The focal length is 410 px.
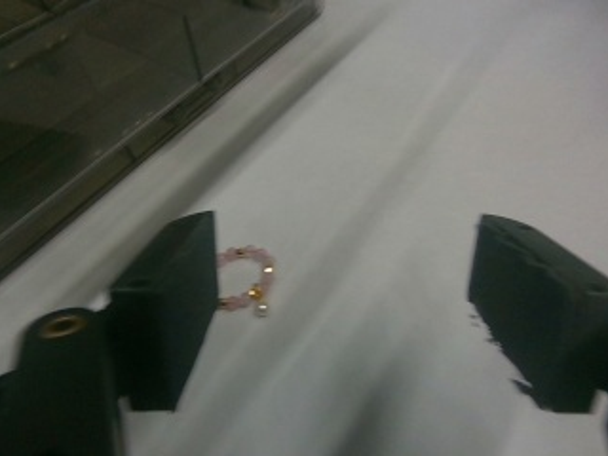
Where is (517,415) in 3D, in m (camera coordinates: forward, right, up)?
(0.123, 0.065, -0.057)

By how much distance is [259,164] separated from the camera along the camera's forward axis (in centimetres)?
18.7

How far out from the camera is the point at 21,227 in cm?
15.5

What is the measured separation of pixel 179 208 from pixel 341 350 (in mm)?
89

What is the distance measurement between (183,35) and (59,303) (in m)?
0.109

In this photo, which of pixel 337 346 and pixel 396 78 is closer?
pixel 337 346

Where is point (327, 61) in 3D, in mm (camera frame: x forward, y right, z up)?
(229, 13, 92)

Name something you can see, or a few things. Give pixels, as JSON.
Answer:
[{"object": "bead ring", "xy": [249, 282]}, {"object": "smoky drawer box", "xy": [48, 122]}]

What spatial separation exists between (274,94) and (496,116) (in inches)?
4.37

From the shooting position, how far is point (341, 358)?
0.444 ft

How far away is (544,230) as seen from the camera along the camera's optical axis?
0.524 ft

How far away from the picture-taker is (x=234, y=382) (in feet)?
0.434

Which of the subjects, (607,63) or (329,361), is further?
(607,63)

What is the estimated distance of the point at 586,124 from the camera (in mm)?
192

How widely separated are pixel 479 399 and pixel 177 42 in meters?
0.132

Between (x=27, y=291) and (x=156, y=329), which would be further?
(x=27, y=291)

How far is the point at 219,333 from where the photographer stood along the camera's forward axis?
142 millimetres

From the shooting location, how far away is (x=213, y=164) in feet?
0.616
